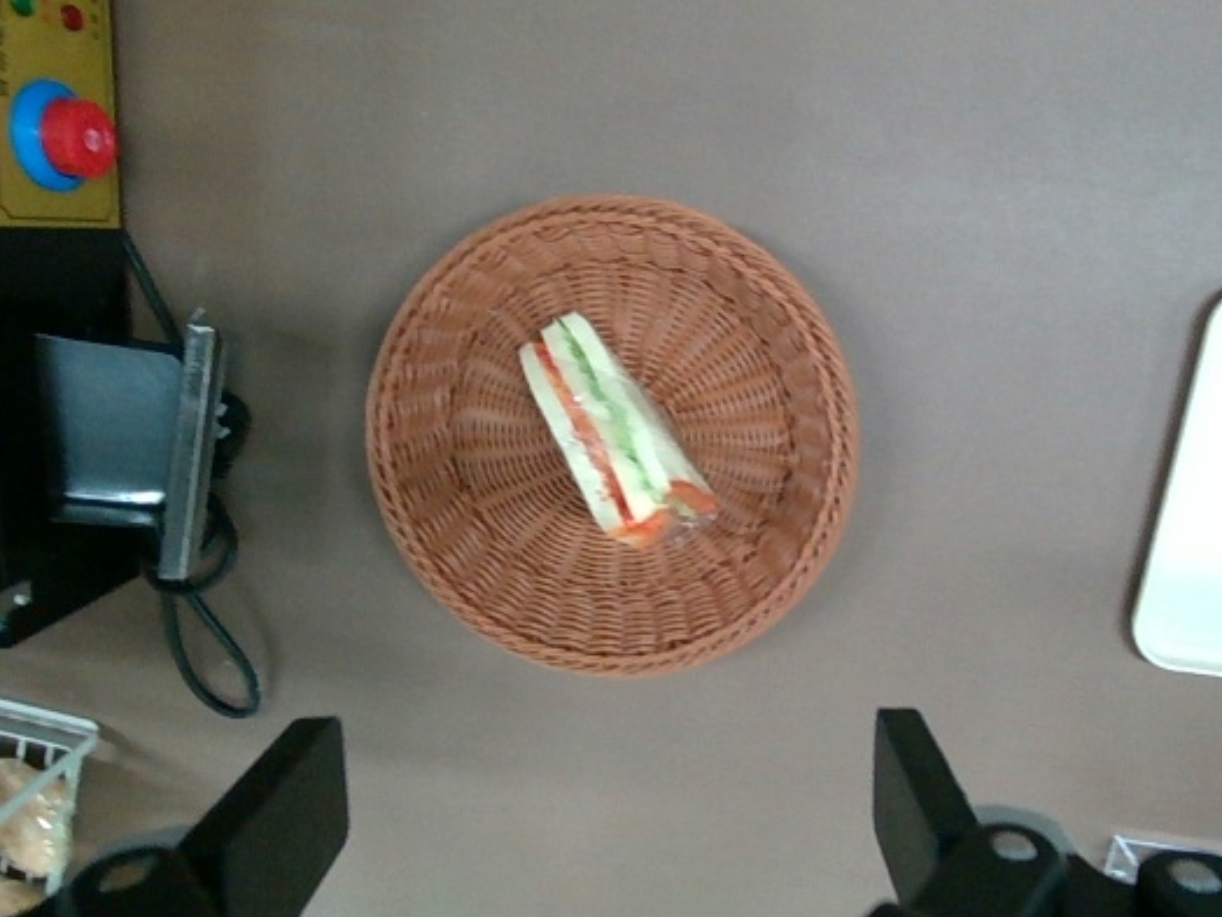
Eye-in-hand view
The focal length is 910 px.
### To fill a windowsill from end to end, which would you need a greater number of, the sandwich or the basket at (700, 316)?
the sandwich

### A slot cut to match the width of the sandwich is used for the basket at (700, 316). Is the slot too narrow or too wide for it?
too narrow

